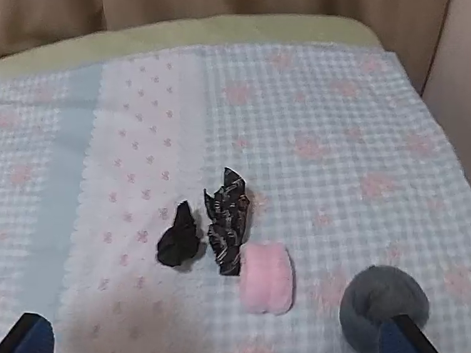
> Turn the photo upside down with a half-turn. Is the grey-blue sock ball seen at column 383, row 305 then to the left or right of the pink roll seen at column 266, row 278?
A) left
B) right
A
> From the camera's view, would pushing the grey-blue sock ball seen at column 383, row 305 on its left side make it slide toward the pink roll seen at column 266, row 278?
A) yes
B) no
B
